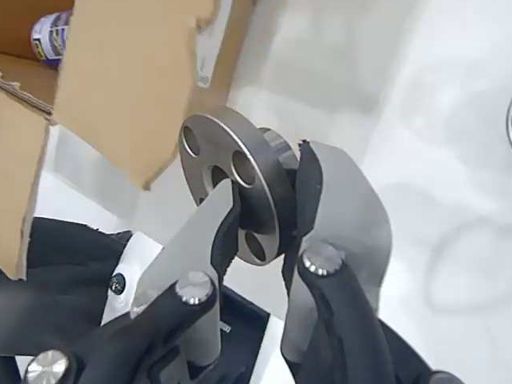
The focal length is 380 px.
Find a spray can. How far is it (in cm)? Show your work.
Position in the image: (50, 31)
Edges: (44, 62), (52, 14)
Size in pixels = sqrt((52 - 44)^2 + (62 - 14)^2) = 49 px
Real size ≈ 5.4 cm
Distance = focal length * real size / size in pixels = 380 * 5.4 / 49 = 41.9 cm
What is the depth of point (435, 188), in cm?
25.1
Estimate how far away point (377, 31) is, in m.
0.27
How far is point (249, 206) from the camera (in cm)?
12.9
